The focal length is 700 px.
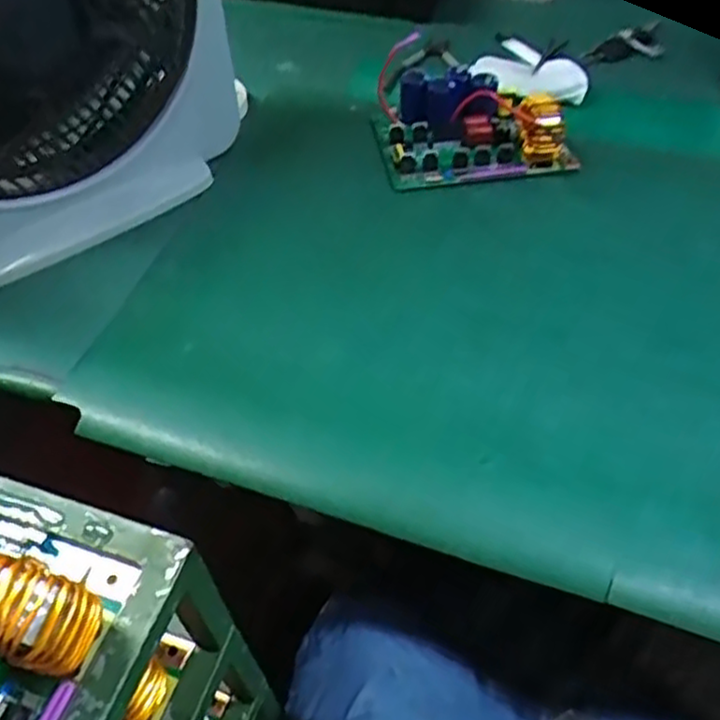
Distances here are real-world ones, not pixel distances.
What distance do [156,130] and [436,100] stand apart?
0.943 feet

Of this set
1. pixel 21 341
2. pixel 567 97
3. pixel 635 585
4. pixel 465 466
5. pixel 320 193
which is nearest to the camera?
pixel 635 585

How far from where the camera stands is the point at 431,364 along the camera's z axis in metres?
0.598

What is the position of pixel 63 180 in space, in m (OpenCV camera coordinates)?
(-0.274, -0.166, 0.649)

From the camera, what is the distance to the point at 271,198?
0.686m

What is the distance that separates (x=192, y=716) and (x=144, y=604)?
0.125 metres

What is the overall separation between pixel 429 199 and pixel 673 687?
1.586 feet

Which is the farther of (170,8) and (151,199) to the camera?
(151,199)

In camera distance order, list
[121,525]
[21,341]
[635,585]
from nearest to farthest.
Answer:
[121,525] → [635,585] → [21,341]

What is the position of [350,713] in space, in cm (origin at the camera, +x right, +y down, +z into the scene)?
(-0.8, 27.9, 55.6)

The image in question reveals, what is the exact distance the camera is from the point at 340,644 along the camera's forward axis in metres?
0.609

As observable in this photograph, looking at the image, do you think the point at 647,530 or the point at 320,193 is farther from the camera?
the point at 320,193

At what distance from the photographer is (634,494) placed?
0.508 meters

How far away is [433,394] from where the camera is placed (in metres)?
0.583

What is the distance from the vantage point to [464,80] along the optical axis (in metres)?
0.735

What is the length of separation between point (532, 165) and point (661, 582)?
44.0 cm

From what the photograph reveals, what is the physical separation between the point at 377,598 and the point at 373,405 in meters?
0.197

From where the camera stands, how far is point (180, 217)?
0.694m

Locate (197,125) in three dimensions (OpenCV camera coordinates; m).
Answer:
(-0.159, -0.229, 0.688)

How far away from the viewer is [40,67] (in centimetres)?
56.2

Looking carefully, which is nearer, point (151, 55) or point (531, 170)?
point (151, 55)

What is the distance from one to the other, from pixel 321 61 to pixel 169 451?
0.561 meters

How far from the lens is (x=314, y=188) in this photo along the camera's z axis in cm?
69.0
